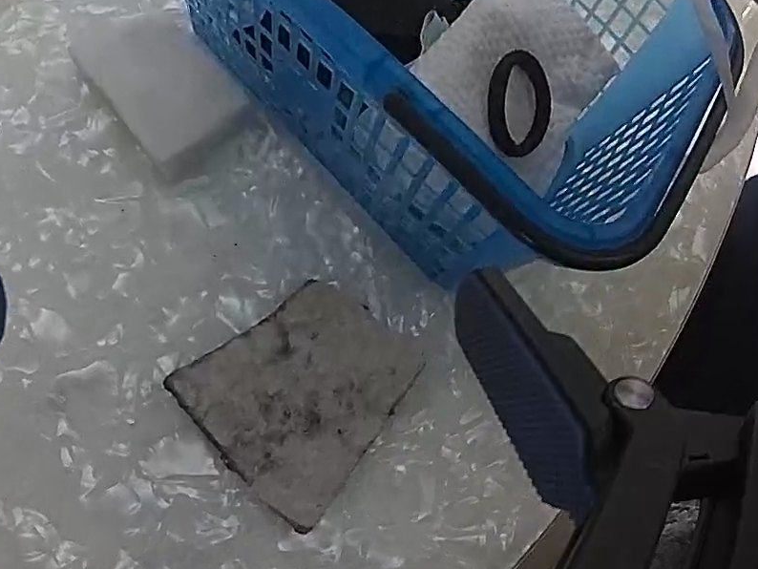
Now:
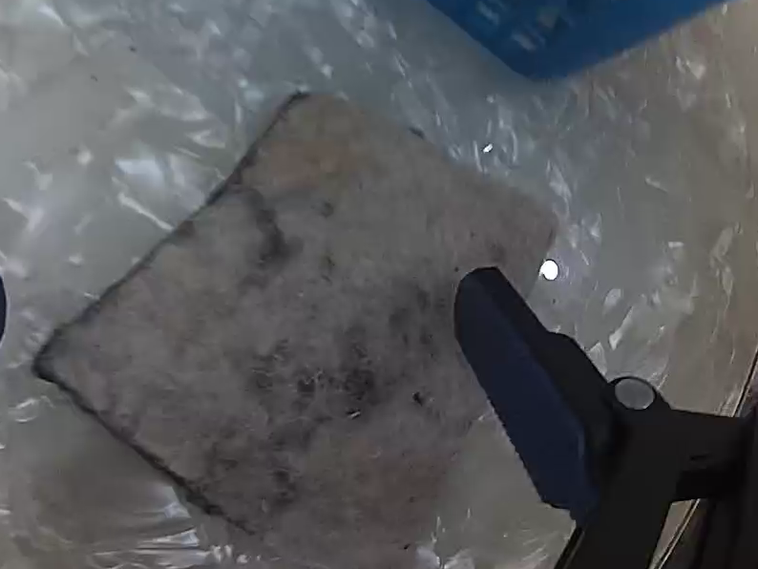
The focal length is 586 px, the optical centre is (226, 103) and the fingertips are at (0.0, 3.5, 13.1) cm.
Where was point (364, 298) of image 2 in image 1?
[322, 379]
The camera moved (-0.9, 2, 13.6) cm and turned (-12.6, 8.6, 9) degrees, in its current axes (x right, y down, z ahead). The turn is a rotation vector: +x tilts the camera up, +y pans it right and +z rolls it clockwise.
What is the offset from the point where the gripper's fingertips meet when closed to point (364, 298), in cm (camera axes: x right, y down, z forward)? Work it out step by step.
Match in image 1: (322, 379)
Lens distortion: too large to triangulate
Estimated depth ≈ 11.5 cm
Right of the camera ≈ 2.9 cm
Down from the camera ≈ 4.1 cm
Offset = (right, down, depth) - fingertips = (2.9, 4.1, 11.5) - (0.0, 3.5, 13.1) = (2.9, 0.6, -1.6) cm
Between the fingers? maybe
